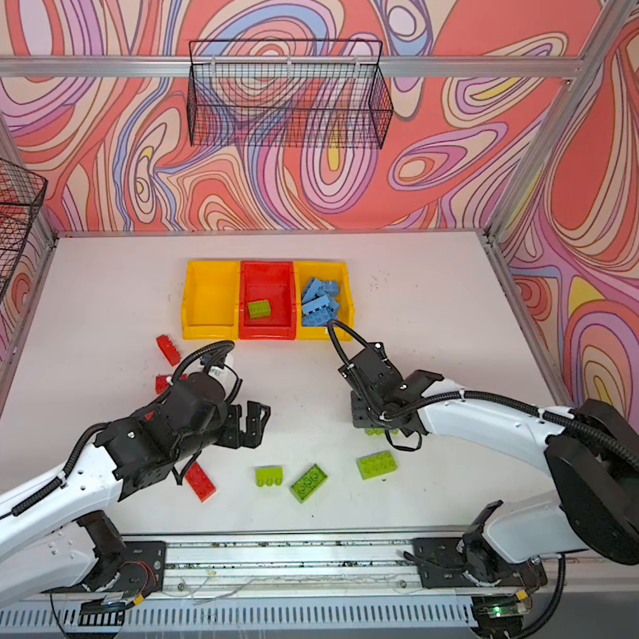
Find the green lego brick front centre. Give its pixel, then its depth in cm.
(312, 481), 81.8 cm
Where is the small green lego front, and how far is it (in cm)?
(263, 477), 81.9 cm
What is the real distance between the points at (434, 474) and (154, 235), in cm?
88.9
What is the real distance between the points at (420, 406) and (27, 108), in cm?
97.8
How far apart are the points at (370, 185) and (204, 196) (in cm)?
42.7
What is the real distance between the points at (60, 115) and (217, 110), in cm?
34.5
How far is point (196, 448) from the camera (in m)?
0.64
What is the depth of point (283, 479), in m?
0.83
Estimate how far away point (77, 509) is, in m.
0.51
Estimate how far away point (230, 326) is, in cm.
100.2
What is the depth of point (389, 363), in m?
0.82
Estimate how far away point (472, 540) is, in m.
0.66
